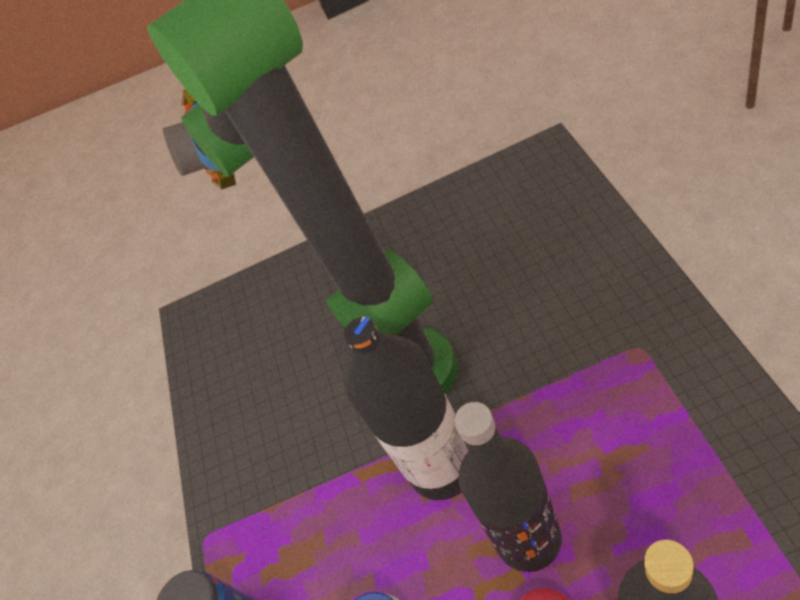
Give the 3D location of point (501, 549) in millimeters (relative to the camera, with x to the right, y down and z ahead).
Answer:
(105, 258, 742)

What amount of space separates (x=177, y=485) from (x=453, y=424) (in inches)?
57.22

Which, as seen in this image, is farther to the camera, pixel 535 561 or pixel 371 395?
pixel 535 561

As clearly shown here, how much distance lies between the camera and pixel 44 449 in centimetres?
222.5

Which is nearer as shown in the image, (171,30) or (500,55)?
(171,30)

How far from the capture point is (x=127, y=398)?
88.54 inches

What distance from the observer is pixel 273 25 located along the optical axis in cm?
57.1

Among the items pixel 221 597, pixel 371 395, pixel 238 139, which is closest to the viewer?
pixel 371 395

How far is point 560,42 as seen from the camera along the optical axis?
2655 mm

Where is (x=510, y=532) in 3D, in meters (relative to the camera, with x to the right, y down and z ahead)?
(0.105, 0.221, 0.682)

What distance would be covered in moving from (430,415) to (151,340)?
6.076 ft

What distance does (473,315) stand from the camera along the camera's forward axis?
1011 millimetres

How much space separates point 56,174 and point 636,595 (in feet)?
10.402

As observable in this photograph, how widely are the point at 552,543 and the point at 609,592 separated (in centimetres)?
7.8

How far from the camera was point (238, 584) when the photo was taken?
876mm

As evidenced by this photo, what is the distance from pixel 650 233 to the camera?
1.005m

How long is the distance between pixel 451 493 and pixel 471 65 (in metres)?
2.196

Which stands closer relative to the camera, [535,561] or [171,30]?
[171,30]

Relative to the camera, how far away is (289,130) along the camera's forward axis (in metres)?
0.634

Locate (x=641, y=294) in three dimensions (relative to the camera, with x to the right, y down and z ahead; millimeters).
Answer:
(321, -7, 952)

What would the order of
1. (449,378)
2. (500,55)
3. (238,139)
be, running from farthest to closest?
(500,55) → (449,378) → (238,139)

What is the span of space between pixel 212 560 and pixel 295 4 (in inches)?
117.46

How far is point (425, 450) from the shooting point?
757 millimetres
